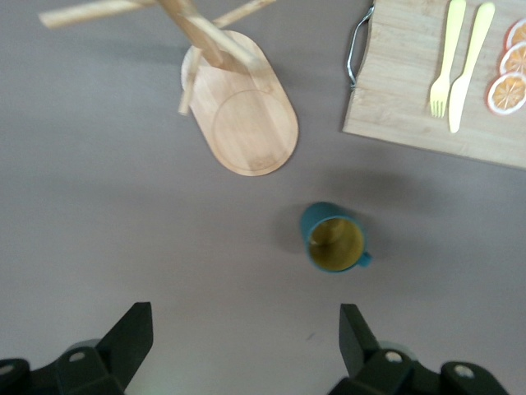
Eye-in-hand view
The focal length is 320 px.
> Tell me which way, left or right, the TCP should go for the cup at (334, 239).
Right.
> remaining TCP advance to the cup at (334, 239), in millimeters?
355 mm.
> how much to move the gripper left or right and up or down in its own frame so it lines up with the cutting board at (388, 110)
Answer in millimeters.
Right 192 mm and up 169 mm.
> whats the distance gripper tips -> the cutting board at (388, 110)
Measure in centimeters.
41.1 cm.
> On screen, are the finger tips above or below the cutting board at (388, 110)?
Below.
